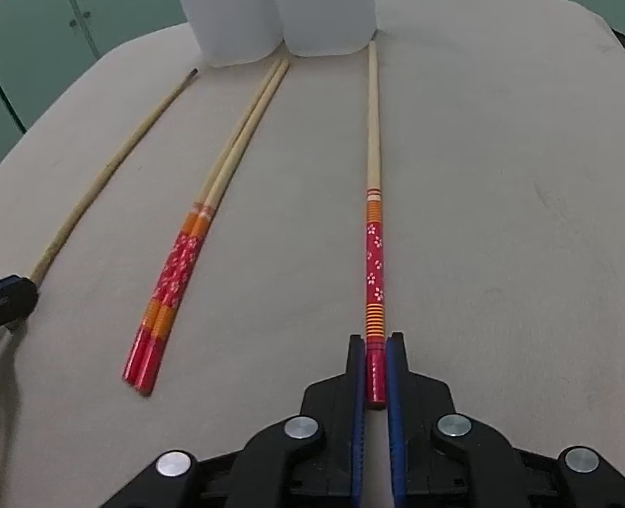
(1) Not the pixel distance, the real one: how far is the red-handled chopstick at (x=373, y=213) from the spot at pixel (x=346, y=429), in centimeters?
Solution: 9.5 centimeters
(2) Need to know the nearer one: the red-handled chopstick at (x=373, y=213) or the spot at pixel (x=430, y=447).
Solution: the spot at pixel (x=430, y=447)
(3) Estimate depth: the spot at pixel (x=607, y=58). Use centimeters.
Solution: 20.5 centimeters
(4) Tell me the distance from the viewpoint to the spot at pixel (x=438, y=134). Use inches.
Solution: 7.4 inches
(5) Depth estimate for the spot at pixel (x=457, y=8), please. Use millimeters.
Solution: 296 millimeters
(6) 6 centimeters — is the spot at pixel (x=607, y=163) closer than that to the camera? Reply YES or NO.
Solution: NO
